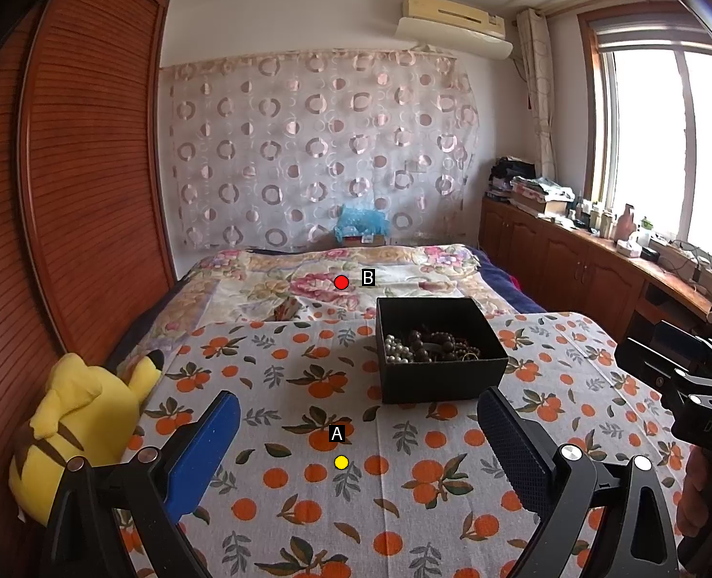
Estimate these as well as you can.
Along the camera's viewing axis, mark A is 23 cm out.
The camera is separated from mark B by 124 cm.
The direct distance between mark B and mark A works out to 103 cm.
